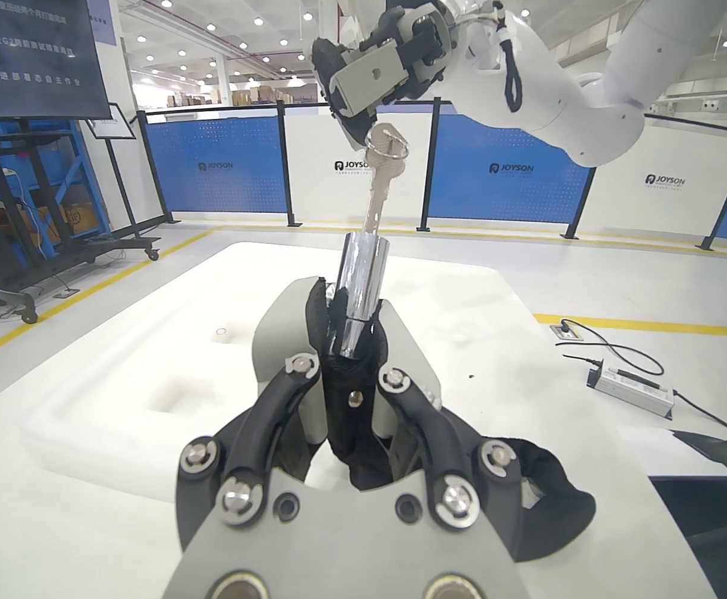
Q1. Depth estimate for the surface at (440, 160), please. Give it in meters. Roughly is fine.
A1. 2.72 m

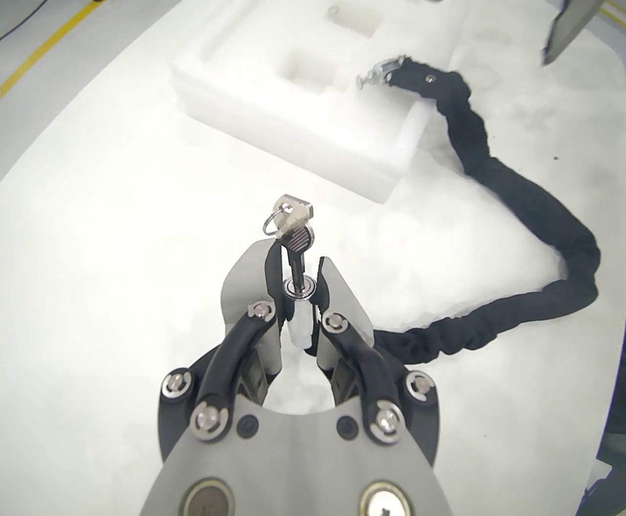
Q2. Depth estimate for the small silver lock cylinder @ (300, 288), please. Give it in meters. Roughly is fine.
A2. 0.11 m

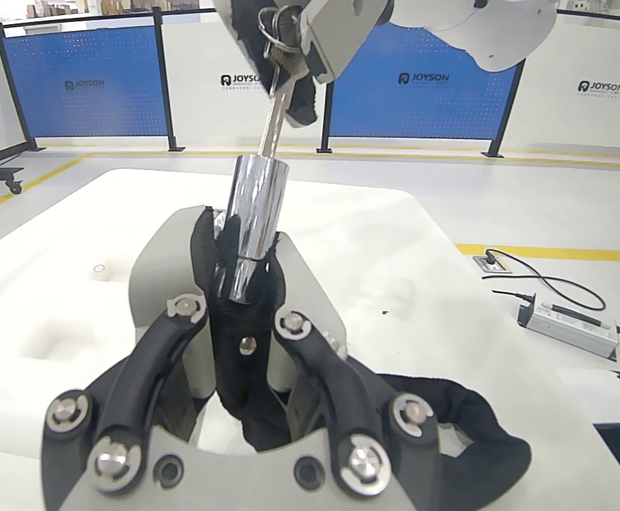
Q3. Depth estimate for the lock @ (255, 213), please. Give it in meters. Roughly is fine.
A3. 0.11 m

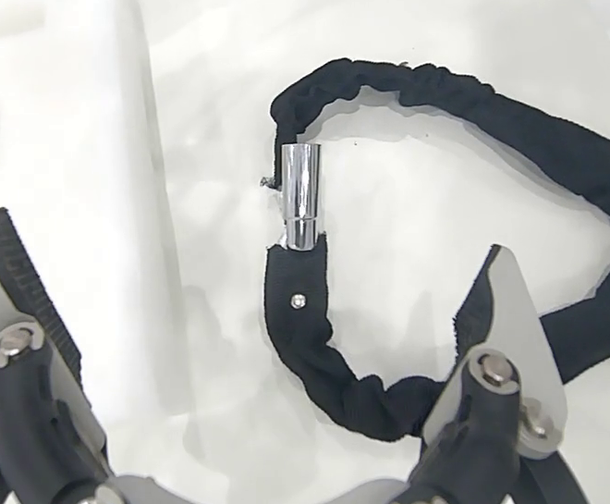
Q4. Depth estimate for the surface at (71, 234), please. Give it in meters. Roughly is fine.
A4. 0.20 m

